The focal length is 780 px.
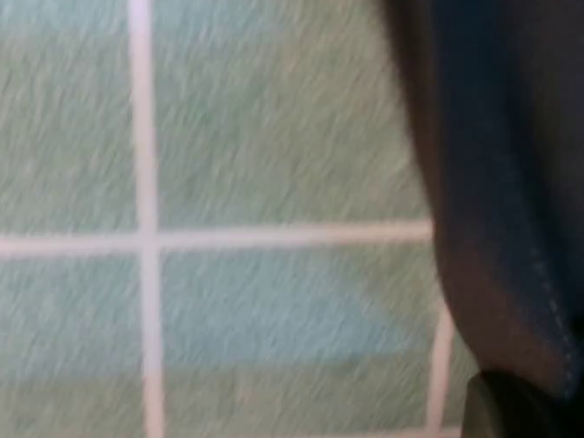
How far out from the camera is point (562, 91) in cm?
11.5

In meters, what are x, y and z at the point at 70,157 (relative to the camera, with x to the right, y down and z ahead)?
(-0.031, -0.008, 0.107)

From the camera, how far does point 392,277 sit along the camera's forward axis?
12.4 centimetres

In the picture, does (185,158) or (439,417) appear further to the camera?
(439,417)

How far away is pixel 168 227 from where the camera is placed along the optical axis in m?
0.113

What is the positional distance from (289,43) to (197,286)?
0.038 meters

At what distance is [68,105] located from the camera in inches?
4.12

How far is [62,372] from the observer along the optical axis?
11.8cm

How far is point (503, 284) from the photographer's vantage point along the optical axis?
0.394 ft

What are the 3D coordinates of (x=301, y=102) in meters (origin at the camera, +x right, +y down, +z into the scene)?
(0.001, -0.016, 0.111)

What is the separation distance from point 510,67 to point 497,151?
0.012 meters

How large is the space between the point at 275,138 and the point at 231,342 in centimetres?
3.3

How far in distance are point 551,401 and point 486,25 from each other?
53 millimetres

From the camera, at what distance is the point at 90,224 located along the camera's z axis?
0.111 metres

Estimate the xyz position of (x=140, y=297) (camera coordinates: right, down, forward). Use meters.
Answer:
(-0.023, 0.012, 0.116)

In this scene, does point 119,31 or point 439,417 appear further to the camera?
point 439,417

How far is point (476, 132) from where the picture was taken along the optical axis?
0.114m

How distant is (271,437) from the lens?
12.9cm

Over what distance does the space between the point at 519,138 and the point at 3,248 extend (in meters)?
0.076
